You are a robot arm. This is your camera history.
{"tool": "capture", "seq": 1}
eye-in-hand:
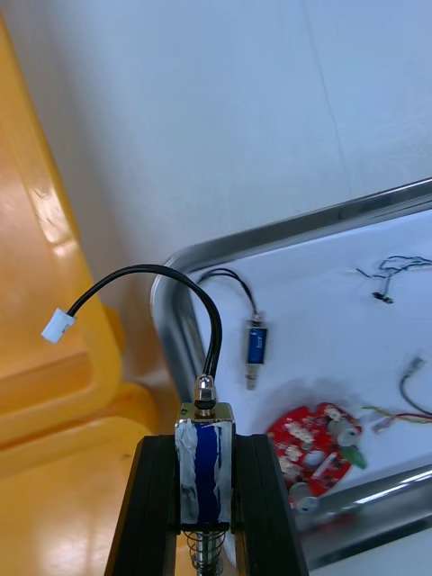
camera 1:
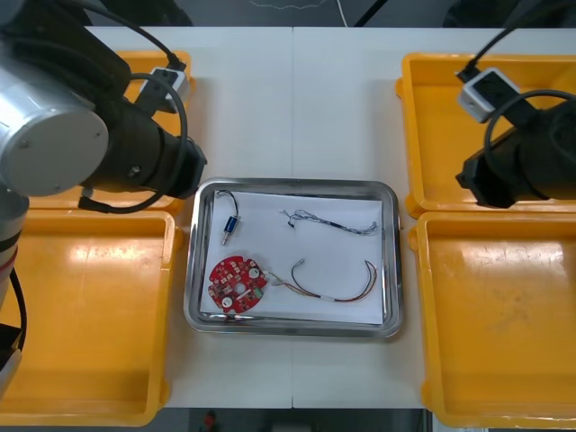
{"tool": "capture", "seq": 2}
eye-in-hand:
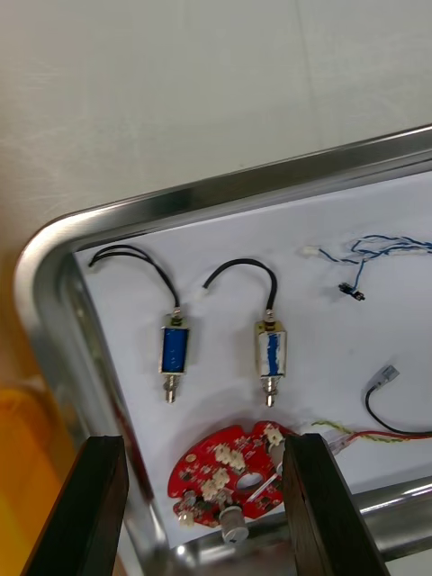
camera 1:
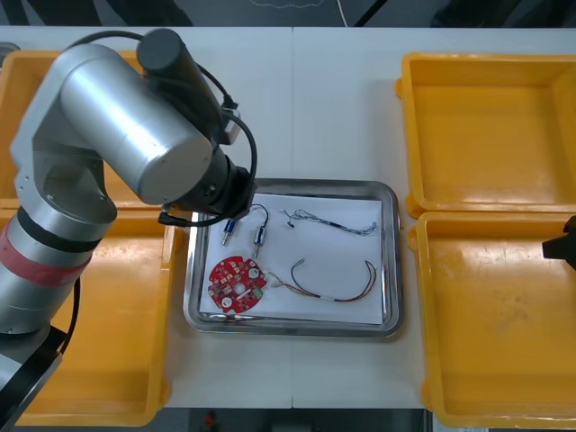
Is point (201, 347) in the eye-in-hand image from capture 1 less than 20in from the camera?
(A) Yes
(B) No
A
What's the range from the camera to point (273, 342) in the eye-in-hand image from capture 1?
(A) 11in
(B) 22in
A
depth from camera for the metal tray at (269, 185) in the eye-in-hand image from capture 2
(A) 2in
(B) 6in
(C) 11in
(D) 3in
B
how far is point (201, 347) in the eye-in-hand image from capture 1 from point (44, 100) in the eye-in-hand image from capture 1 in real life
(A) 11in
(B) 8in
B
